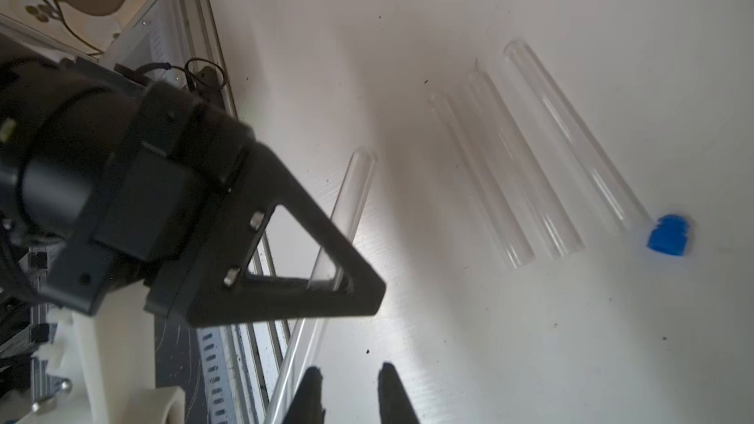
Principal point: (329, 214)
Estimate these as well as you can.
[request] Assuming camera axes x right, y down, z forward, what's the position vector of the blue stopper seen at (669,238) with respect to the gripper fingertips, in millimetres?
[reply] [191, -34, 87]
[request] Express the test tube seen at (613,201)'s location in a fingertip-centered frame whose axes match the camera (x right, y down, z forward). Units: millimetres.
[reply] [177, -55, 107]
